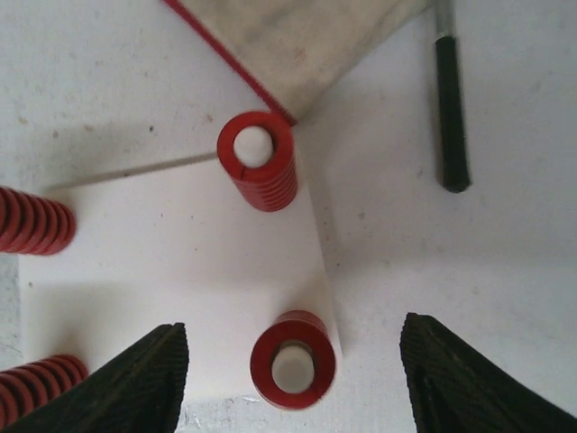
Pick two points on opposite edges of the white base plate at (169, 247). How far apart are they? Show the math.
Physical size: about 16.1 cm
Opposite edges: (22, 316), (321, 260)
Size in the image = sqrt((321 - 22)^2 + (316 - 260)^2) = 304 px
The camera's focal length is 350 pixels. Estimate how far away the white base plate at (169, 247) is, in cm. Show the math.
Distance from the camera = focal length * physical size / size in the image = 350 * 16.1 / 304 = 18.5 cm
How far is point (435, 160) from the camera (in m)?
0.195
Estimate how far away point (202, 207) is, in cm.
19.3
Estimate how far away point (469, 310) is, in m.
0.180
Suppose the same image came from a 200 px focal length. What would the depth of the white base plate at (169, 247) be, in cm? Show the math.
Distance from the camera = focal length * physical size / size in the image = 200 * 16.1 / 304 = 10.6 cm
